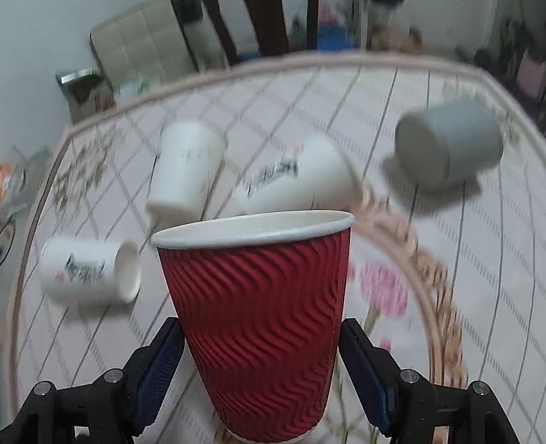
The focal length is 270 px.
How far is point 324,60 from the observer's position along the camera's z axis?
38.0 cm

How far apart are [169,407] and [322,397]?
15.0 cm

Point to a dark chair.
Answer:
[258, 10]

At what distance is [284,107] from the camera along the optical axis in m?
0.327

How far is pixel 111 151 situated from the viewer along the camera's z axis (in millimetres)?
341

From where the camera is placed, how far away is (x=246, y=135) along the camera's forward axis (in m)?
0.307

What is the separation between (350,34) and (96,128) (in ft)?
6.457

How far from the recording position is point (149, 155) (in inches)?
12.52

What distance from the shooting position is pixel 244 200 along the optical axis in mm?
196

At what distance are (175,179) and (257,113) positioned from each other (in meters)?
0.164

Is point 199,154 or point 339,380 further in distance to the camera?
point 199,154

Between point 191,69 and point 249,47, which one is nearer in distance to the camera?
point 191,69

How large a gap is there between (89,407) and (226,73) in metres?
0.457

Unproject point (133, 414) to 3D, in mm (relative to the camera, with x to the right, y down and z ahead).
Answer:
(-39, 53, 53)

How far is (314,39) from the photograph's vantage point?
876 millimetres

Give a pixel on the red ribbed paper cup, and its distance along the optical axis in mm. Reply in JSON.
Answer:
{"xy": [258, 322], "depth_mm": 77}

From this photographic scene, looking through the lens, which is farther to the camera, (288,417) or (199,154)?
(199,154)

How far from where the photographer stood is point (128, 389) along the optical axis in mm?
60

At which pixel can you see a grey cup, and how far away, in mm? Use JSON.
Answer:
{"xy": [449, 144], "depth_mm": 184}

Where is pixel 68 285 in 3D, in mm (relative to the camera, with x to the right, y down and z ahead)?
(-179, 50, 178)
